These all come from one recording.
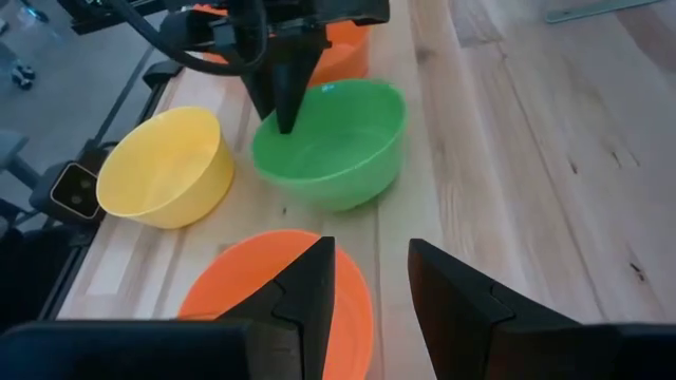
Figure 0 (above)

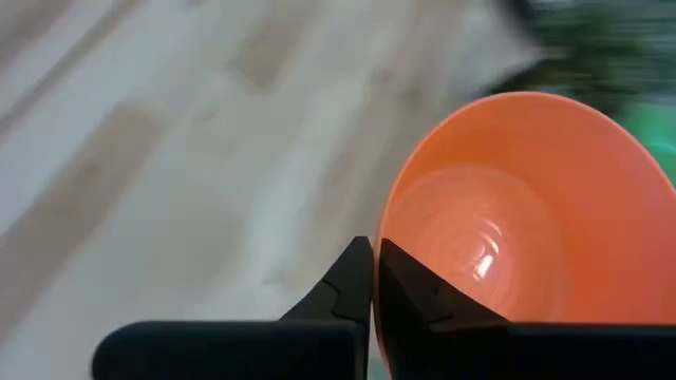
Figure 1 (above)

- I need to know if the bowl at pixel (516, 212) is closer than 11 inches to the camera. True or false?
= true
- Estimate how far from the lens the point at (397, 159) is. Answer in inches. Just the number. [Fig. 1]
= 15.1
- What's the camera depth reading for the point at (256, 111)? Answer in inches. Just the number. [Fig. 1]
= 12.0
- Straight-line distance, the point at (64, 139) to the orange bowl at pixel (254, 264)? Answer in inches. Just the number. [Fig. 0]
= 107.5
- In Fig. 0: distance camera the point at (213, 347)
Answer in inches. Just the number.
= 1.4
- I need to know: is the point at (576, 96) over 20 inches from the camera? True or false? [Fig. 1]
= false
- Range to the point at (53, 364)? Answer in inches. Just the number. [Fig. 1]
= 8.6
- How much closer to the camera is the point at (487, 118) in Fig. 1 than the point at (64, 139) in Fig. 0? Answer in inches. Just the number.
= 84.4
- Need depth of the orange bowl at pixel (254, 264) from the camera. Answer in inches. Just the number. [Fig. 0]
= 9.0
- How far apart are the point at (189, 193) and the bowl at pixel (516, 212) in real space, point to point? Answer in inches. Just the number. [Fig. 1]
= 9.0
